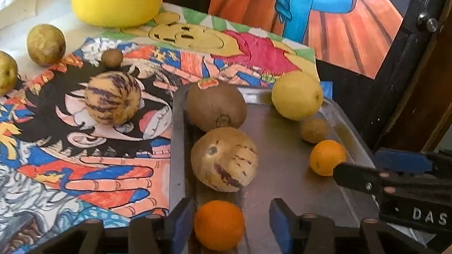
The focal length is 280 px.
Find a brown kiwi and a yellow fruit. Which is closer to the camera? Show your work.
Brown kiwi: at (215, 106), depth ≈ 24.0 cm
Yellow fruit: at (297, 100), depth ≈ 28.3 cm
Comparison: 24.0 < 28.3
Closer to the camera: brown kiwi
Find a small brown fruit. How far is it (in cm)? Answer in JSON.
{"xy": [314, 130], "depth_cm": 27.7}
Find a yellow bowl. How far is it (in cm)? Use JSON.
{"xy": [117, 1], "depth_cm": 37.1}
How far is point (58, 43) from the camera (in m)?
0.277
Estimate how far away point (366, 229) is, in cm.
8.5
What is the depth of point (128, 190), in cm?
19.3
